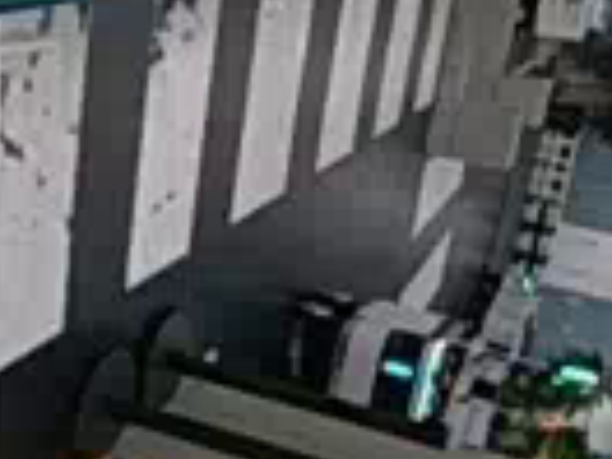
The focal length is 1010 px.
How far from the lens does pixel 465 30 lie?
6.656 meters

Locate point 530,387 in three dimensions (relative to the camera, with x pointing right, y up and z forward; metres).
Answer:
(2.222, -1.575, 10.280)

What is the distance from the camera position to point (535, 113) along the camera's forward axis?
326.62 inches

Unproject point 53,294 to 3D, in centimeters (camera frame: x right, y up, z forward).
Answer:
(-59.8, -15.3, 233.5)

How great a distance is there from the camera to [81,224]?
2.373m

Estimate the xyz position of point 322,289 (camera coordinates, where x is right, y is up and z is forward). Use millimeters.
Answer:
(68, -289, 4873)

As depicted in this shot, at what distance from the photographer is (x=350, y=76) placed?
4374mm

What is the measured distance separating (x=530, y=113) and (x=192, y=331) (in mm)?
5531

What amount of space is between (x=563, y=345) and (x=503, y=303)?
149.75 inches

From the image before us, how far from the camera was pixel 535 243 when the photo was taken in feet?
50.115

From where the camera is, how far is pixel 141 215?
105.85 inches

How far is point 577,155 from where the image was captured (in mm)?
15165

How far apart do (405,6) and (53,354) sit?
3.236 metres

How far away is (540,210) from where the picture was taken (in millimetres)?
15237

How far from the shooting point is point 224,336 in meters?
3.644
